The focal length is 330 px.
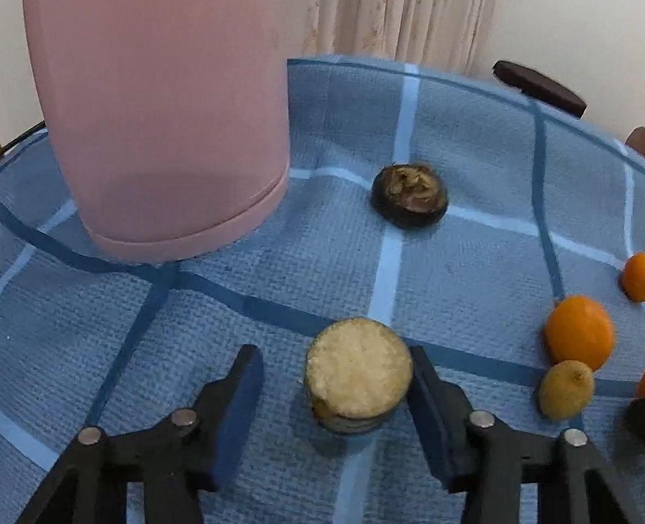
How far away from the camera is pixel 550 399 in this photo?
0.108 m

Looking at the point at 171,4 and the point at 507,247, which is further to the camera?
the point at 507,247

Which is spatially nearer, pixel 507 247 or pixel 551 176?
pixel 507 247

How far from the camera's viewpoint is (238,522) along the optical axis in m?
0.084

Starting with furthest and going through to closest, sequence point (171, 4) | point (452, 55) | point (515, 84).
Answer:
point (452, 55), point (515, 84), point (171, 4)

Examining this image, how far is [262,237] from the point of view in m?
0.170

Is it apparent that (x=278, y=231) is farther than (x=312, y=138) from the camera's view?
No

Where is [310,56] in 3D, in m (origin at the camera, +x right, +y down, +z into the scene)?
(-0.010, -0.166, 0.234)

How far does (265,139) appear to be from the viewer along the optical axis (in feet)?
0.508

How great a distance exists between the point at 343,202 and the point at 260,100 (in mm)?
78

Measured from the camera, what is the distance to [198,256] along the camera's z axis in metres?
0.159

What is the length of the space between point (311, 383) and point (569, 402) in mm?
108

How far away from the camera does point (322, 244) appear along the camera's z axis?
0.170m

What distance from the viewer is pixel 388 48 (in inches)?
45.08

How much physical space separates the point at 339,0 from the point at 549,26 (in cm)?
175.7

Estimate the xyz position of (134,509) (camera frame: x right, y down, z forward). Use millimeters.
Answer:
(-67, 86, 79)

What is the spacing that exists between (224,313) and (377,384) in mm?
74

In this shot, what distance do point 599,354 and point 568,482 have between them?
0.320 ft

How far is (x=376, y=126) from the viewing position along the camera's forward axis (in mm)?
217

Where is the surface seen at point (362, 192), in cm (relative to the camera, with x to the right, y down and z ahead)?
(2.4, -4.2, 19.9)

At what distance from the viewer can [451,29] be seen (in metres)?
1.486

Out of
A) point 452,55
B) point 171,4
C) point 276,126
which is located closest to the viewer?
point 171,4

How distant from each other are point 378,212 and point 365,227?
0.051 ft
